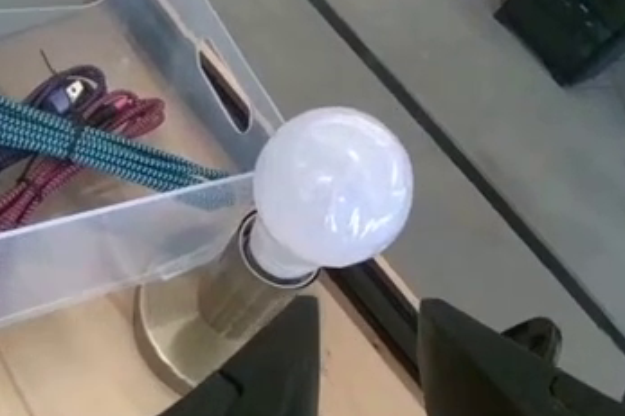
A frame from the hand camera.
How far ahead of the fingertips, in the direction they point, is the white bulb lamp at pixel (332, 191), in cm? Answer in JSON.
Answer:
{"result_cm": 9.3}
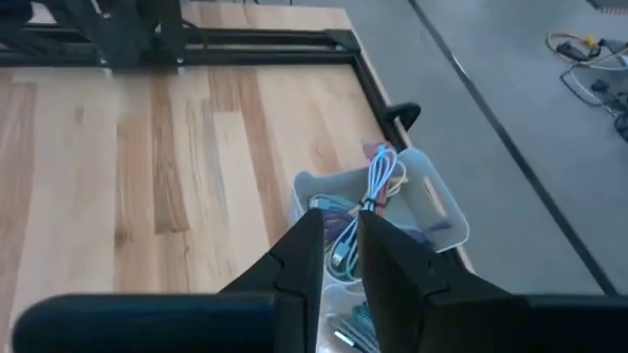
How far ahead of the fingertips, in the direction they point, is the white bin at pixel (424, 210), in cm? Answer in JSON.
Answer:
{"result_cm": 32.5}
